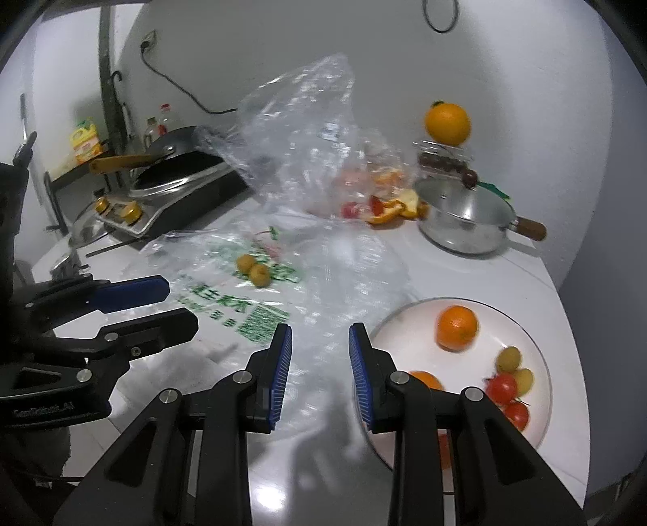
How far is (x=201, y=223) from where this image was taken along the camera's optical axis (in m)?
0.440

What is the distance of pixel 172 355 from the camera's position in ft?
0.701

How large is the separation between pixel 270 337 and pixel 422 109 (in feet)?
1.889

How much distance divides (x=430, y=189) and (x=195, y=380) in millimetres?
411

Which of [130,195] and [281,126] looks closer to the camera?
[281,126]

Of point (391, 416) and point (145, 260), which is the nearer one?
point (391, 416)

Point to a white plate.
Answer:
(538,364)

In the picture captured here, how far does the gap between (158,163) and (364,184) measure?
46.7 cm

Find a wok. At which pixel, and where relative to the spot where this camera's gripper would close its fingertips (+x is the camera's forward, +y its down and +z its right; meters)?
(177, 178), offset (0.273, -0.202, -0.273)

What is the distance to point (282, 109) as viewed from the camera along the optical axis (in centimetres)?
31.9

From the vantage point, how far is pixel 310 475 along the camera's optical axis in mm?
131

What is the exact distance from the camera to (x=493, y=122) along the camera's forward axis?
1.350 feet

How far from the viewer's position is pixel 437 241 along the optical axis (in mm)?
334

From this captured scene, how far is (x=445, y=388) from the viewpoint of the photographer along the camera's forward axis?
0.564 ft

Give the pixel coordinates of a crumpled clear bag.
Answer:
(307,133)

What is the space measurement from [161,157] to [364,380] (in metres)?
0.607

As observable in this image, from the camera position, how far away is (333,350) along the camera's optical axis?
202mm

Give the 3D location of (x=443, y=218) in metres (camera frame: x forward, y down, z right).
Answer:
(0.305, -0.063, 0.168)

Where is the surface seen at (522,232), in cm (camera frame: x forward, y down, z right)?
(28.7, -5.0, 31.1)

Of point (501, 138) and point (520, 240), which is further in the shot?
point (501, 138)
